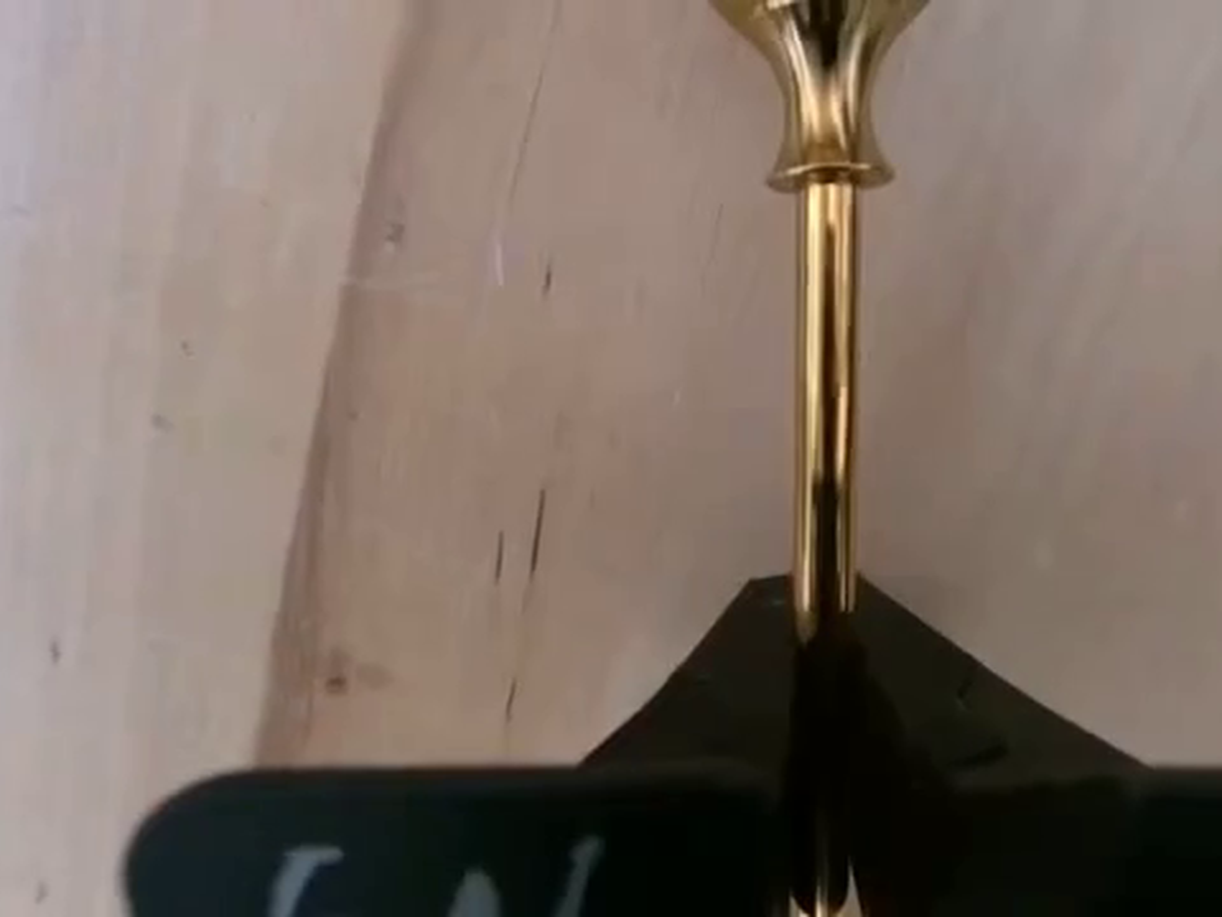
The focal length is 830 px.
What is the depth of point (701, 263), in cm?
9.9
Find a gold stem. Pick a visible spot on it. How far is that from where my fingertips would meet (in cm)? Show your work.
Where the fingertips would meet: pixel (811, 610), depth ≈ 11.0 cm
Gold stem: pixel (826, 332), depth ≈ 8.0 cm
Forward = object depth − fingertip depth = 8.0 − 11.0 = -3.0 cm
Right of the fingertips ≈ -0.1 cm
Down from the fingertips ≈ -3.2 cm
Straight-line distance = √(forward² + right² + down²) = √((-3.0)² + (-0.1)² + (-3.2)²) = 4.4 cm
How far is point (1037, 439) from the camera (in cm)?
10.3
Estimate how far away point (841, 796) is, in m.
0.085
